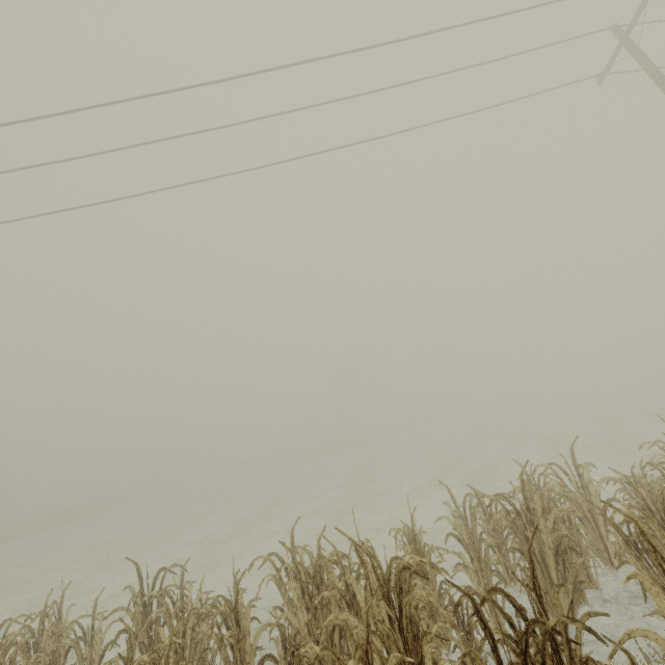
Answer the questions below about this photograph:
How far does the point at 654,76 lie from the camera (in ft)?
30.7

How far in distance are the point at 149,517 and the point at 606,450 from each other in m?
34.8

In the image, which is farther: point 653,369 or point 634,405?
point 653,369

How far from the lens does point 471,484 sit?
13.6 m

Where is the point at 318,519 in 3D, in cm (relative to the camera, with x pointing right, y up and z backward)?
(-62, -824, -1470)

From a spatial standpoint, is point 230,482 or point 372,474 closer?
point 372,474

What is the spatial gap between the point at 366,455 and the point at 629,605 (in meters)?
33.1

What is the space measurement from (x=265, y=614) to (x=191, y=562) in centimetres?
757

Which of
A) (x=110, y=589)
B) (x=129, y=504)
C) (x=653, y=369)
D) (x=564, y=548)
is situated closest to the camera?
(x=564, y=548)

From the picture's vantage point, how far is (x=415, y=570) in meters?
2.81

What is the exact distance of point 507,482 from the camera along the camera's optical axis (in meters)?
12.5

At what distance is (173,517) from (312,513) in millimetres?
17443

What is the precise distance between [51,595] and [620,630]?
1867cm

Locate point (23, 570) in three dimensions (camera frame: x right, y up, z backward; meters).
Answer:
(-18.67, -14.40, -20.08)

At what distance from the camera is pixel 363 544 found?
3203 millimetres

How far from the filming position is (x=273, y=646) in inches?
229

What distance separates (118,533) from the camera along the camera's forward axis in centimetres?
2573

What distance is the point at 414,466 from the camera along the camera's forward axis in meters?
22.6

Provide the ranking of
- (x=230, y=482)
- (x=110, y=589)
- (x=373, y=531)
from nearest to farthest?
(x=373, y=531) < (x=110, y=589) < (x=230, y=482)

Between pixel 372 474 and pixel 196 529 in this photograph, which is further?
pixel 372 474

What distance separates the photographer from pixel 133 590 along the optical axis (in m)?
5.36

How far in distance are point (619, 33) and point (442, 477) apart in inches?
700
